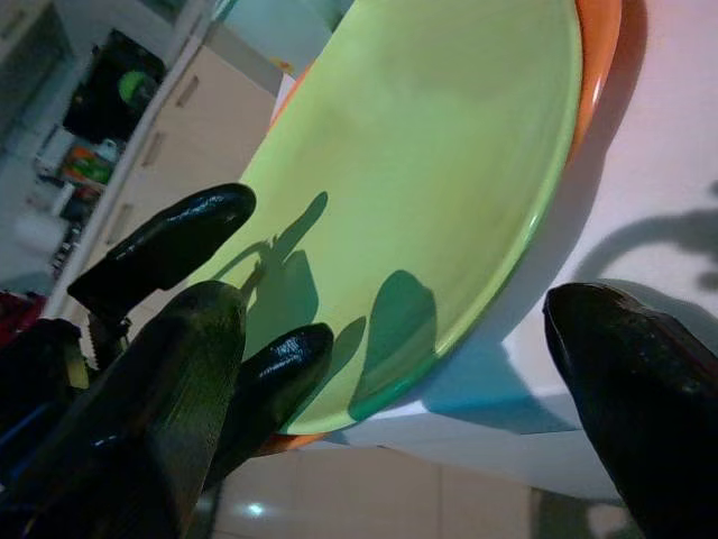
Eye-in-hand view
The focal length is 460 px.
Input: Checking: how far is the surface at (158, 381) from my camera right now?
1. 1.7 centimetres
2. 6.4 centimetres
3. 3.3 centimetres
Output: 2. 6.4 centimetres
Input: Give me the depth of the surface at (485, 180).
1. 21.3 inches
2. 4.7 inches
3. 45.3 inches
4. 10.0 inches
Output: 2. 4.7 inches
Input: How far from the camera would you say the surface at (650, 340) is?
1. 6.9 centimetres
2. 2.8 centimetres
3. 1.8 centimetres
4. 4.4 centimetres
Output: 1. 6.9 centimetres
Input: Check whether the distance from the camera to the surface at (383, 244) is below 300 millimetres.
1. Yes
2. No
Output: 1. Yes
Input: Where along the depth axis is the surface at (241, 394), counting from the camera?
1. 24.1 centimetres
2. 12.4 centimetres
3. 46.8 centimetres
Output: 2. 12.4 centimetres
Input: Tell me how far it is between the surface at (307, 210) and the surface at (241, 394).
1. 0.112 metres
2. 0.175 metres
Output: 1. 0.112 metres
